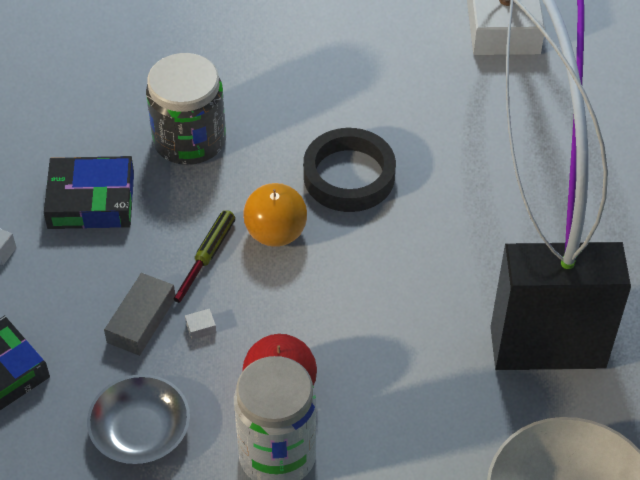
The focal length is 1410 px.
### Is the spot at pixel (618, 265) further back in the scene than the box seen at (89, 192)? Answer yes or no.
no

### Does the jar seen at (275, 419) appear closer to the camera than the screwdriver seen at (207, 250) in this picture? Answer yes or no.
yes

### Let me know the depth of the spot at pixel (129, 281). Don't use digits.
five feet

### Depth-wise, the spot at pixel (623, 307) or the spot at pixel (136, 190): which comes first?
the spot at pixel (623, 307)

